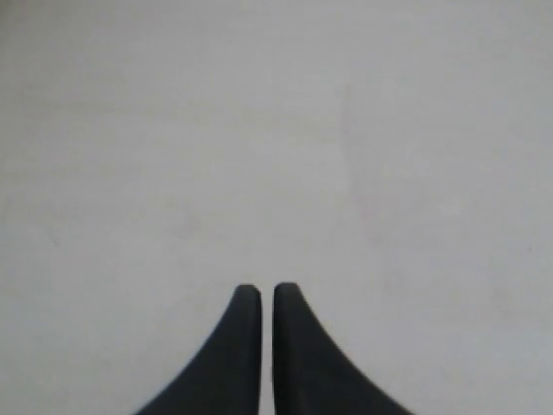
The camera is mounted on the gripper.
What distance is pixel [269, 20] from the camera at in millimetres? Format: JSON Answer: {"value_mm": 450}
What distance is pixel [219, 372] from the camera at in millimetres? Format: JSON Answer: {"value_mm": 79}
What distance is pixel [85, 321] from the camera at in millimetres? Format: JSON Answer: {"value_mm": 353}
What distance is pixel [330, 375] from the camera at in millimetres? Format: JSON Answer: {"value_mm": 78}
What distance is pixel [10, 306] from the camera at in millimetres? Format: JSON Answer: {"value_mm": 350}
What distance is pixel [30, 186] from the camera at in millimetres? Format: JSON Answer: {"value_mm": 378}
How far away does pixel [129, 207] sit from the point where this was shot in millimetres? Format: JSON Answer: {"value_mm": 382}
